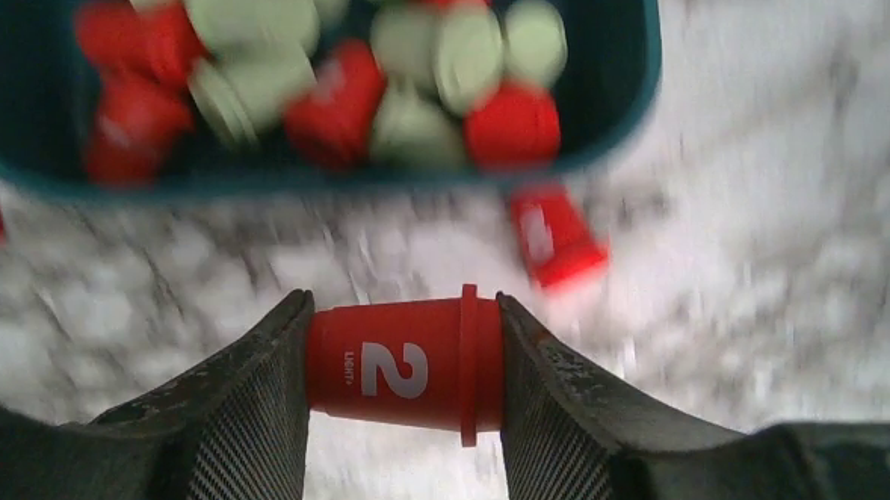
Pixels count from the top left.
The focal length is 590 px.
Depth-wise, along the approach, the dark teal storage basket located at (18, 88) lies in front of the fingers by 10.0 centimeters.
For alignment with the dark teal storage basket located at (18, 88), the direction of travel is left.
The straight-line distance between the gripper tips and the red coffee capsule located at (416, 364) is 2.7 centimeters.
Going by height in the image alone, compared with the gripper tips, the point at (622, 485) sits lower.
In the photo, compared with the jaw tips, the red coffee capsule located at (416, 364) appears lower.
